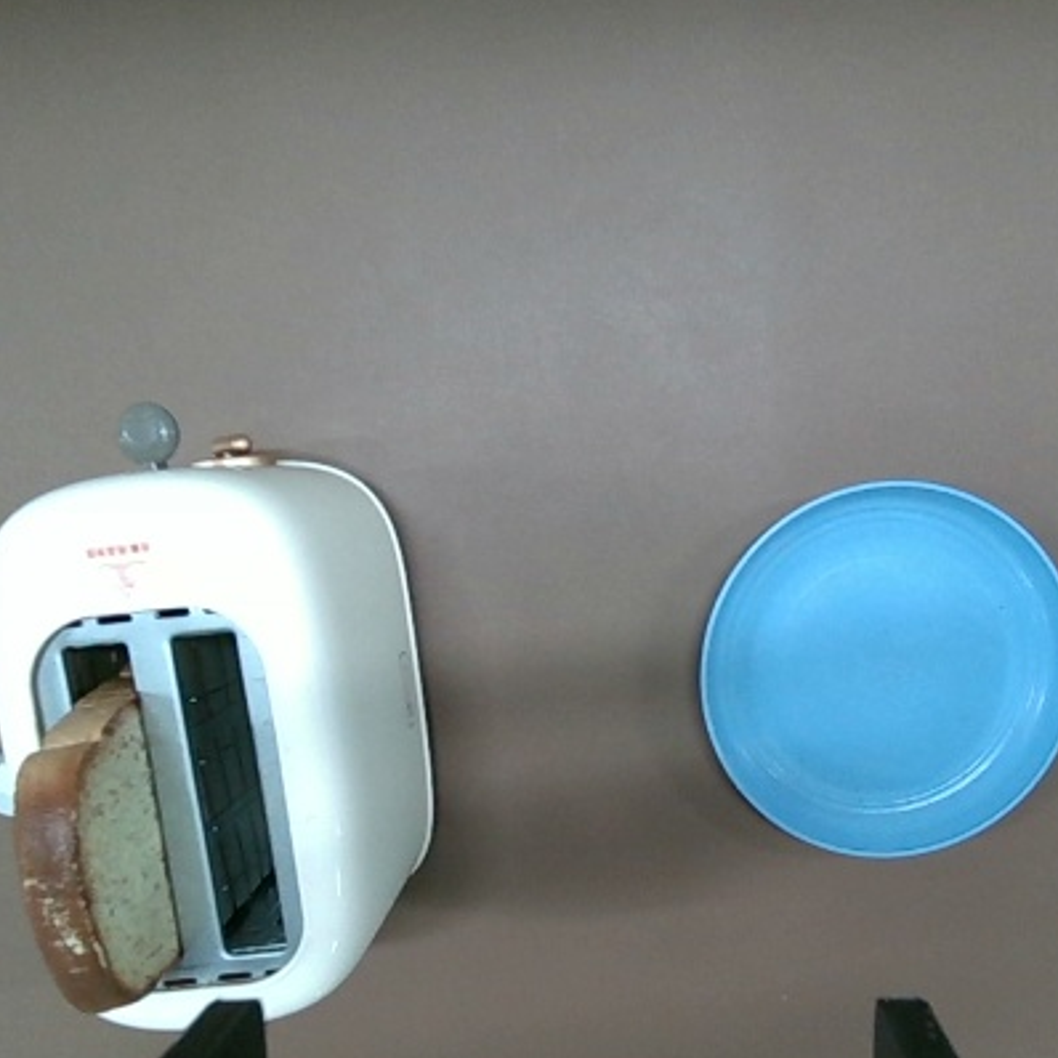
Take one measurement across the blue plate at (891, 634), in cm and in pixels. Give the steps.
True span ≈ 19.8 cm
Edges: (891, 482), (891, 854)
Apparent span = 854 − 482 = 372 px
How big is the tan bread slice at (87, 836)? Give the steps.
True span ≈ 10.2 cm
Edges: (68, 717), (116, 1005)
Apparent span = √((116 − 68)² + (1005 − 717)²) = 292 px
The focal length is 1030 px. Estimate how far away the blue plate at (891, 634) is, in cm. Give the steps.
Depth = focal length × true span ÷ apparent span = 1030 × 19.8 ÷ 372 = 54.8 cm
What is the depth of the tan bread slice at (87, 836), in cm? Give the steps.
Depth = focal length × true span ÷ apparent span = 1030 × 10.2 ÷ 292 = 36.0 cm
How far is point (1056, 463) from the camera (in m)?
0.543
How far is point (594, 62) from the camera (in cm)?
50.7
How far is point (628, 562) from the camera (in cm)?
54.5
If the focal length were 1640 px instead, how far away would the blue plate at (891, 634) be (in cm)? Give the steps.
Depth = focal length × true span ÷ apparent span = 1640 × 19.8 ÷ 372 = 87.3 cm
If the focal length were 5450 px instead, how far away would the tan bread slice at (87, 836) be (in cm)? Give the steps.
Depth = focal length × true span ÷ apparent span = 5450 × 10.2 ÷ 292 = 190.4 cm
